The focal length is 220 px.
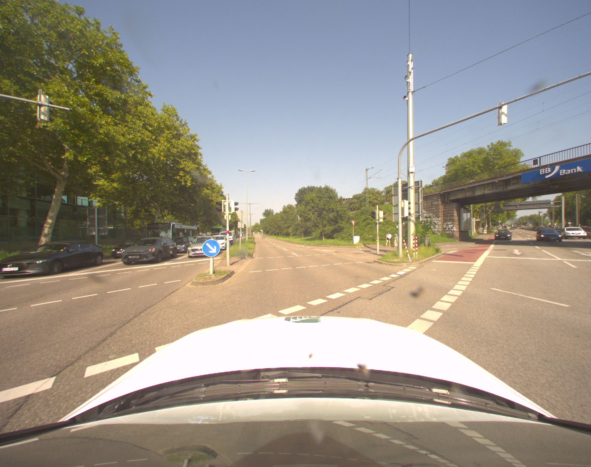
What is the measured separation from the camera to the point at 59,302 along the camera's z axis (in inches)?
212

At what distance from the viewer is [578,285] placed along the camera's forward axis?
6048mm

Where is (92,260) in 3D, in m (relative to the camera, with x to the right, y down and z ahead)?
(-11.50, 1.58, 12.27)

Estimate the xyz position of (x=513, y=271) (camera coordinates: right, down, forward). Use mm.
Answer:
(7791, 1427, 8063)

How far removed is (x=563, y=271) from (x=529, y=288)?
169 inches

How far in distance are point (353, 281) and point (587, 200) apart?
114715mm

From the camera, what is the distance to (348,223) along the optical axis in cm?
3672

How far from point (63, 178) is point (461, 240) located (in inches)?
1506

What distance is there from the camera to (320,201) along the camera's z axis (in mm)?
34433

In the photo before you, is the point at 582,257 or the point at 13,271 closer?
the point at 13,271

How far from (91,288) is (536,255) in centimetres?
2157

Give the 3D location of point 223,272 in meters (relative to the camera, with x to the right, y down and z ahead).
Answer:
(-2.70, 1.42, 7.88)

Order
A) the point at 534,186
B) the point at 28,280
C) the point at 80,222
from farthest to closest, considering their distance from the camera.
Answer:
the point at 80,222 > the point at 534,186 > the point at 28,280

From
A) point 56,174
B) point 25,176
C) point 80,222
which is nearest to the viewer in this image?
point 56,174

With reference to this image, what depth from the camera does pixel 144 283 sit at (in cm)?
735

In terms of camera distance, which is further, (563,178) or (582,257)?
(563,178)

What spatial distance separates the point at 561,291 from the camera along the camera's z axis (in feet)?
17.7

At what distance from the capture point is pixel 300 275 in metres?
8.09

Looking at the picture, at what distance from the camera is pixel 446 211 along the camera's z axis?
91.5 ft

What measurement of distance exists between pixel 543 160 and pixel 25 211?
5739cm

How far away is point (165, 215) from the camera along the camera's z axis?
127 ft

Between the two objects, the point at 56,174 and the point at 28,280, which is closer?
the point at 28,280

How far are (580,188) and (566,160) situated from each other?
21.2ft
